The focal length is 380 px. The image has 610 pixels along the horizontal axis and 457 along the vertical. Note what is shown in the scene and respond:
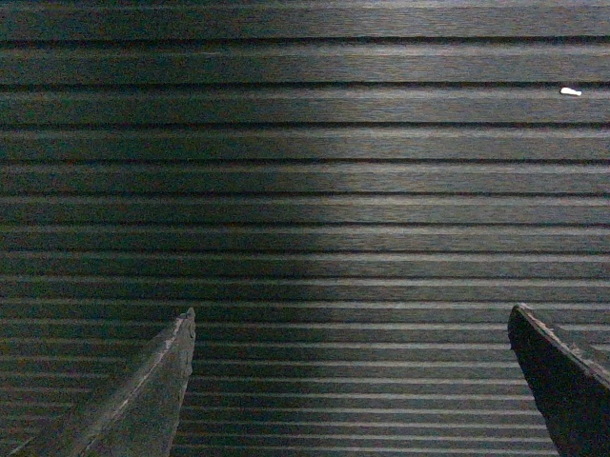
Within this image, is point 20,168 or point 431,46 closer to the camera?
point 431,46

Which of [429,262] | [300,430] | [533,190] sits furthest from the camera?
[300,430]

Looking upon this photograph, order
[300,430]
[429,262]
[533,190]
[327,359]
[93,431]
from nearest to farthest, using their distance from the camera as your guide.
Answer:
[93,431]
[533,190]
[429,262]
[327,359]
[300,430]

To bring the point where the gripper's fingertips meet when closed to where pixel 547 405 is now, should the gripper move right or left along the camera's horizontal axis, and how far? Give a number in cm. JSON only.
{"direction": "right", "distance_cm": 4.3}

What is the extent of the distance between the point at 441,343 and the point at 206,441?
0.264m

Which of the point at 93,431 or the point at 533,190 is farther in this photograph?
the point at 533,190

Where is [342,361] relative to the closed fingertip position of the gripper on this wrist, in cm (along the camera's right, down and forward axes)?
(1.8, 8.9, 23.8)

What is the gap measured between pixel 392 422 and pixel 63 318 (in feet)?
1.040

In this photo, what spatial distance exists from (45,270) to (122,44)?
188 millimetres

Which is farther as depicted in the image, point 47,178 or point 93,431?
point 47,178

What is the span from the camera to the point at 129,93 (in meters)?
0.229

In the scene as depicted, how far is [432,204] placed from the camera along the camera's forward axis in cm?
26.1

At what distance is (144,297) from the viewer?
307mm

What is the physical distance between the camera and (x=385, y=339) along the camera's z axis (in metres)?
0.325

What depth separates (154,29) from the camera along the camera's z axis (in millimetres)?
211

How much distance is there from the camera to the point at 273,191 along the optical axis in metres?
0.258

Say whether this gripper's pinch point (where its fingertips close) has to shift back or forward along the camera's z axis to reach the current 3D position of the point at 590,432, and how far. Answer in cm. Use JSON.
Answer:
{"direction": "back", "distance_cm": 2.8}

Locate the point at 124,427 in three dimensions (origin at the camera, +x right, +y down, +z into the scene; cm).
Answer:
(-3.4, 3.5, 7.0)

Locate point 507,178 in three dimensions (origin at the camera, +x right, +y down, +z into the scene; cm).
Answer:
(12.9, -3.8, 25.1)

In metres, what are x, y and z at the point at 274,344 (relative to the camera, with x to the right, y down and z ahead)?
(-0.032, 0.094, 0.330)

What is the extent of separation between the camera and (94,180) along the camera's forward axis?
10.13 inches

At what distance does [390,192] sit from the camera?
0.849 feet

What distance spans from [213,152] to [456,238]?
179 millimetres

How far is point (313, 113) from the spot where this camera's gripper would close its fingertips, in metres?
0.162

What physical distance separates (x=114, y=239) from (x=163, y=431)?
0.757 ft

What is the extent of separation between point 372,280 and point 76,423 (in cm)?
24.6

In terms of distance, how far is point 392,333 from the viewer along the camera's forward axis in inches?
12.69
